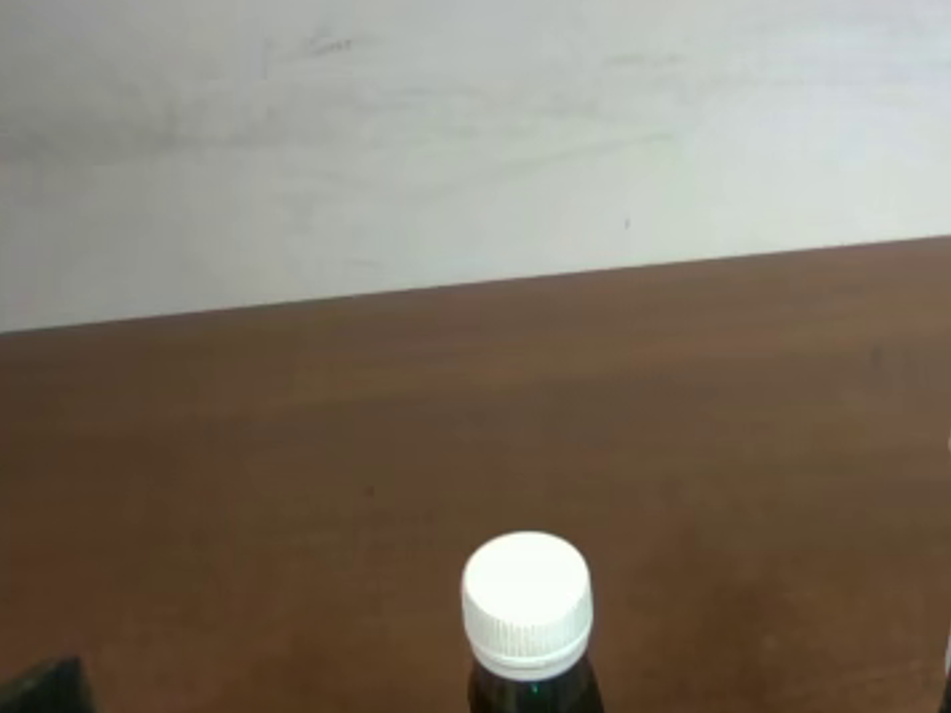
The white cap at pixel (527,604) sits 19.2cm from the camera.
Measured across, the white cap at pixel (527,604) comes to 2.9cm.
